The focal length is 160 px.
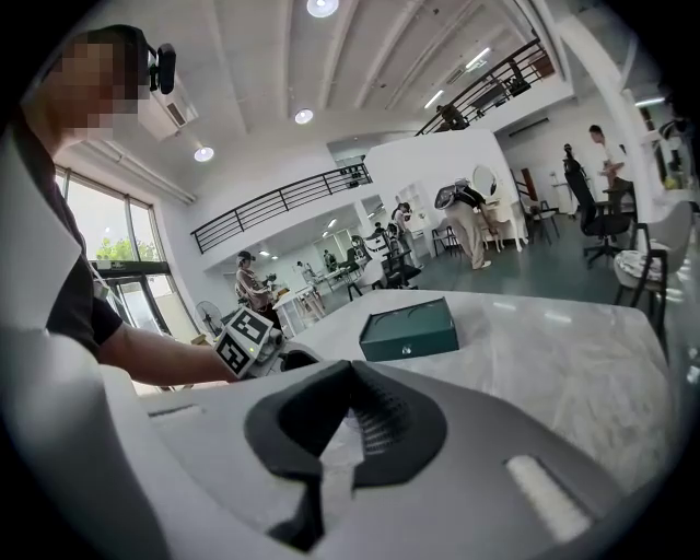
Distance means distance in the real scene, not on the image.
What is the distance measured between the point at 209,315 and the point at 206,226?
2841 millimetres

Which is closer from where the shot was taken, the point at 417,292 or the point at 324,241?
the point at 417,292

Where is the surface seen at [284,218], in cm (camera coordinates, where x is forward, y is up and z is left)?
(480.6, 186.6, 207.1)

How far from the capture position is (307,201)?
5087 mm

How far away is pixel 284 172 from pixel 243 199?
1635 millimetres

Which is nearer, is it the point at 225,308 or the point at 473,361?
the point at 473,361

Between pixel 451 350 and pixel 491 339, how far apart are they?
0.109 metres

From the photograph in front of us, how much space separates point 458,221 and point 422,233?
70.40 inches

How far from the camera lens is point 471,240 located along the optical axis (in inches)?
84.55

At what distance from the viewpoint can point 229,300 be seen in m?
5.027

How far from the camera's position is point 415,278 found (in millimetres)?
3262

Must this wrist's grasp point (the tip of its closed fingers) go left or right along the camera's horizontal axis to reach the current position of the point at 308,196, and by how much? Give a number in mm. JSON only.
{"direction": "left", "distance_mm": 1394}

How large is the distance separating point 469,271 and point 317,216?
14.754ft

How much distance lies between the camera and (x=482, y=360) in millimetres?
287

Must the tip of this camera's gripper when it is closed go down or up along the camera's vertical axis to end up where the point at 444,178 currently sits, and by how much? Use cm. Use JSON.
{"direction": "up", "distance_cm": 226.0}

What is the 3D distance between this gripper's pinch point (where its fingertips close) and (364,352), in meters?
0.371

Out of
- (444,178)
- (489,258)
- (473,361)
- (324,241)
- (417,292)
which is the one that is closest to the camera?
(473,361)

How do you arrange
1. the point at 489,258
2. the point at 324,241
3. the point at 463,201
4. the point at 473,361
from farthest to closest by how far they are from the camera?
the point at 324,241 → the point at 489,258 → the point at 463,201 → the point at 473,361

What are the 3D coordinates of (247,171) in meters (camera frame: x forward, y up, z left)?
(4.360, 3.521, 3.408)

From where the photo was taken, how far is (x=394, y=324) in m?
0.464

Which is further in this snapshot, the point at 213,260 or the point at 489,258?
the point at 213,260

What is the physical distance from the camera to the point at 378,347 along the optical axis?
0.419 meters

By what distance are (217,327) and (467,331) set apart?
5.398m

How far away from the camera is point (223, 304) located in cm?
458.0

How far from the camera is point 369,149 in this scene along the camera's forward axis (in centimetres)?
620.4

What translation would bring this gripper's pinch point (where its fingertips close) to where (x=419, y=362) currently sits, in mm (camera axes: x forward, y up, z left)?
(270, -165, -183)

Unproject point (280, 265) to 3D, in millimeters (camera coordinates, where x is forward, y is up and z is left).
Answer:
(7753, 608, 3473)
